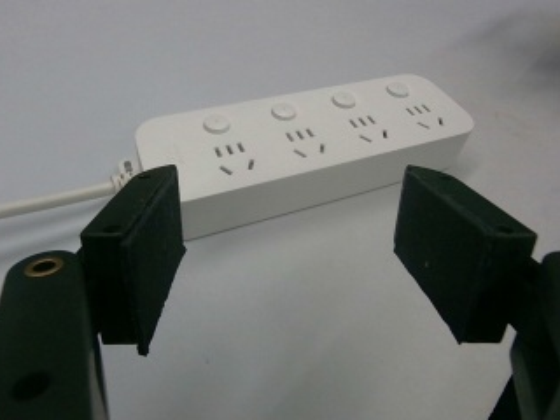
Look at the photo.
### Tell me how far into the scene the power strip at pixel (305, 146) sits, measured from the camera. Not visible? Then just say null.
21.3 centimetres

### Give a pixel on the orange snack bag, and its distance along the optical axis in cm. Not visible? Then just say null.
null

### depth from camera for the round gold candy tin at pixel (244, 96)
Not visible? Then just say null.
null

